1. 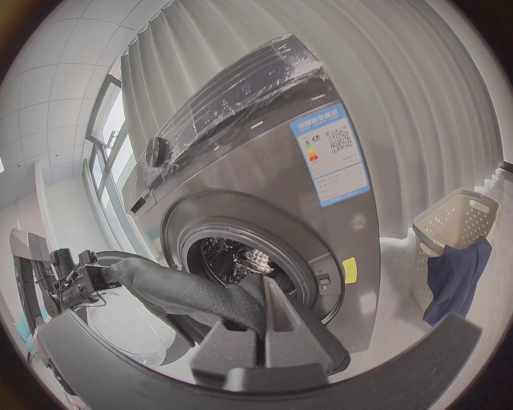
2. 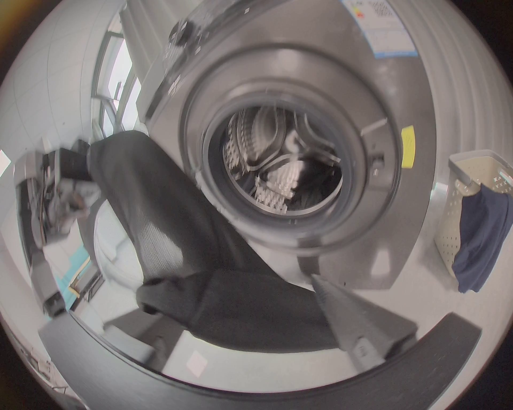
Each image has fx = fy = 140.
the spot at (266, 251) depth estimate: 42.3 cm
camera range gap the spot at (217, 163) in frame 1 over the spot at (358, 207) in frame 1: 4.0 cm
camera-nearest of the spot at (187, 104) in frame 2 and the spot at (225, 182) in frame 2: The spot at (187, 104) in frame 2
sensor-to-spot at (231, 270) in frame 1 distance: 62.3 cm
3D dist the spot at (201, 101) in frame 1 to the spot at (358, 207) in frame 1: 26.6 cm
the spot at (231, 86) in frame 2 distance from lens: 17.8 cm
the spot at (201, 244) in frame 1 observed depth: 38.0 cm
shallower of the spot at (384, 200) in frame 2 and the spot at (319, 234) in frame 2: The spot at (384, 200) in frame 2
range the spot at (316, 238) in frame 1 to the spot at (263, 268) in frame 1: 51.4 cm
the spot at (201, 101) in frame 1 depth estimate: 16.8 cm
